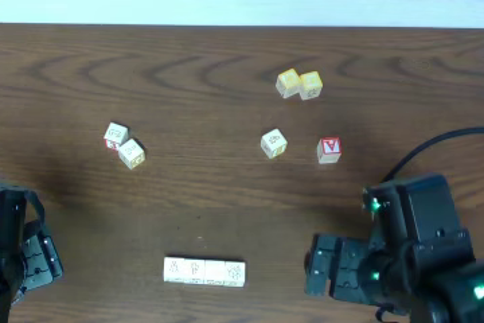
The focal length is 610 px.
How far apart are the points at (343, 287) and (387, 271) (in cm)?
5.5
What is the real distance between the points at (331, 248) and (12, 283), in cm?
32.7
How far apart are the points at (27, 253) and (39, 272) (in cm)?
2.4
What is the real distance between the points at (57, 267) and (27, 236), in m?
0.052
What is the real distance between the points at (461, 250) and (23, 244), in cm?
41.8
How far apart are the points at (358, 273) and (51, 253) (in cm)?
32.5
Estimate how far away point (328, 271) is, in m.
0.650
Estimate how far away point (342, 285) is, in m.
0.632
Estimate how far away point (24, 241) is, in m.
0.640
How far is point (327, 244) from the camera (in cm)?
64.9
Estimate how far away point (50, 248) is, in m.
0.665
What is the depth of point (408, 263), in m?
0.555
